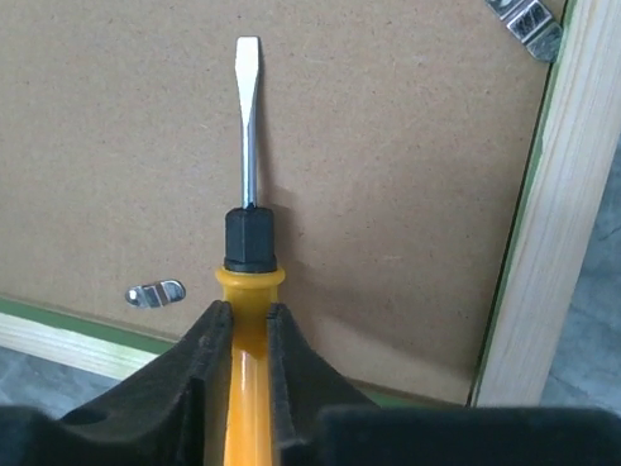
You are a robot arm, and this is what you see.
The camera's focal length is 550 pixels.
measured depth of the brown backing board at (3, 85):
6 in
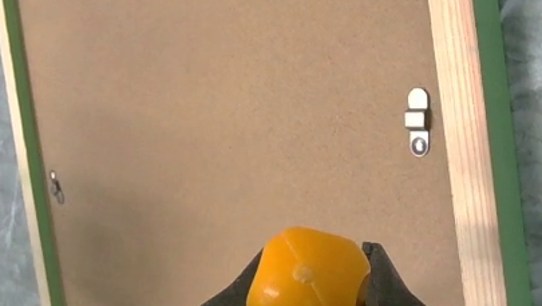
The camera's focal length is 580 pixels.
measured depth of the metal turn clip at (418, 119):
8 in
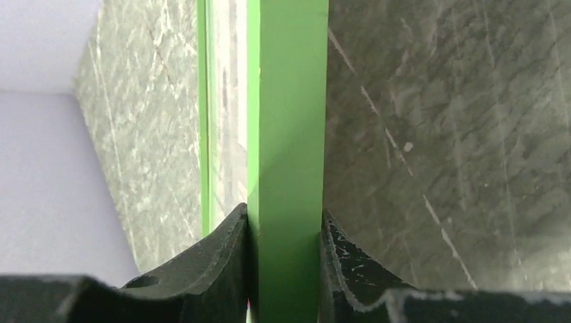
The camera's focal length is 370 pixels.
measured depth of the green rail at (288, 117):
5 in
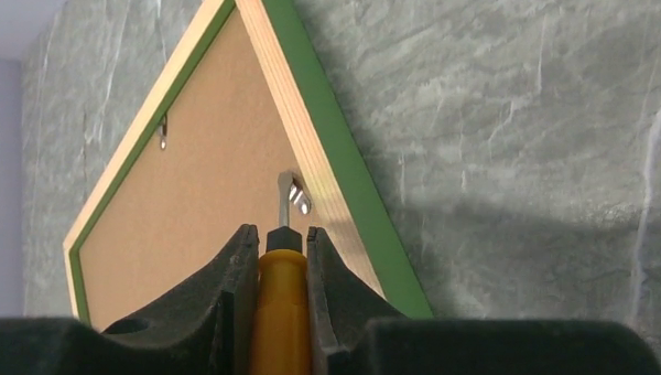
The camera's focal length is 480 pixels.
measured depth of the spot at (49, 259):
21 in
